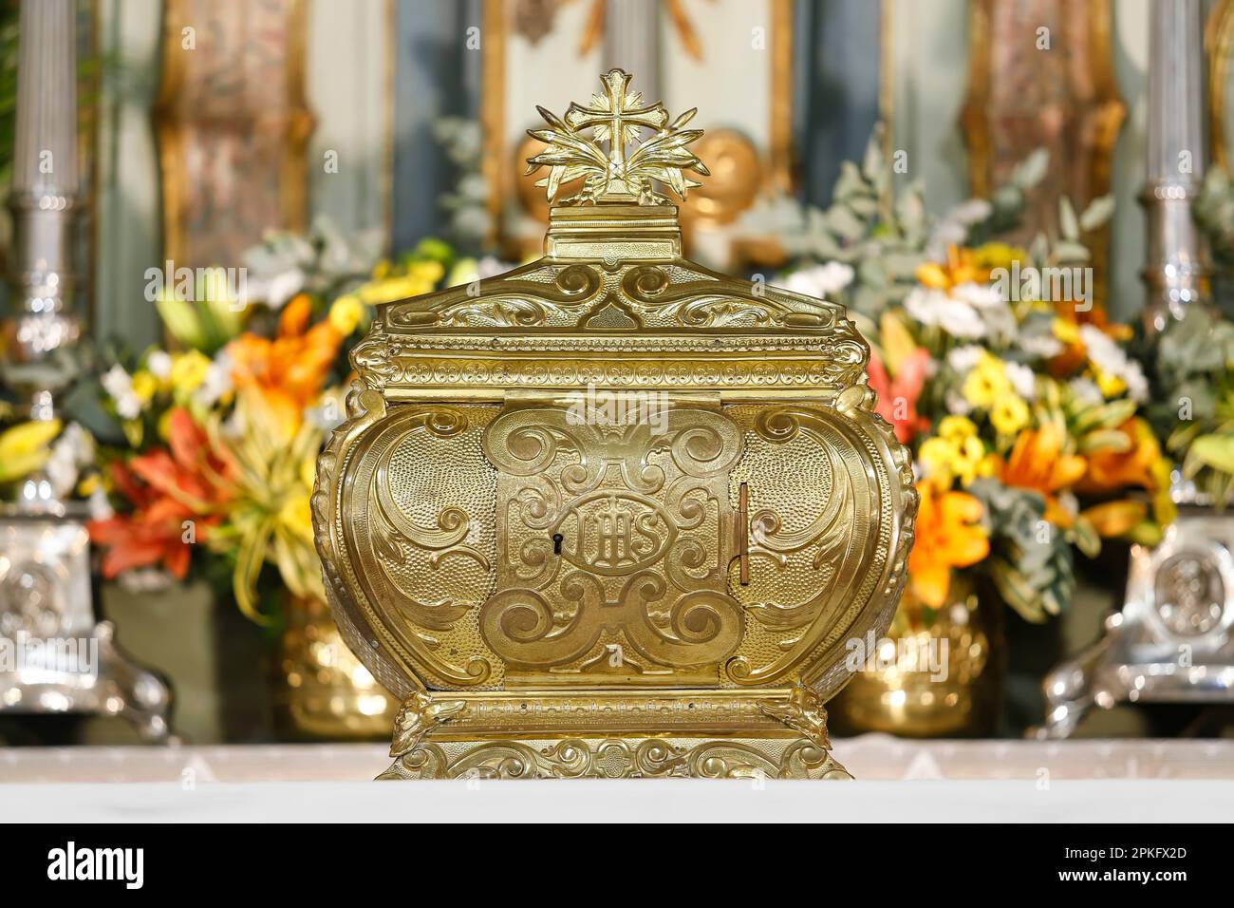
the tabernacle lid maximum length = 0.34 meters
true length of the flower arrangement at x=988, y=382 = 0.49 meters
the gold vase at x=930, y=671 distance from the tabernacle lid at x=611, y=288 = 0.71 meters
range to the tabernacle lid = 1.83 meters
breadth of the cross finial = 0.13 meters
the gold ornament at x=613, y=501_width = 0.44 meters
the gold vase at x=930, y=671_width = 0.19 meters
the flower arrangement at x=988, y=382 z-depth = 2.38 meters
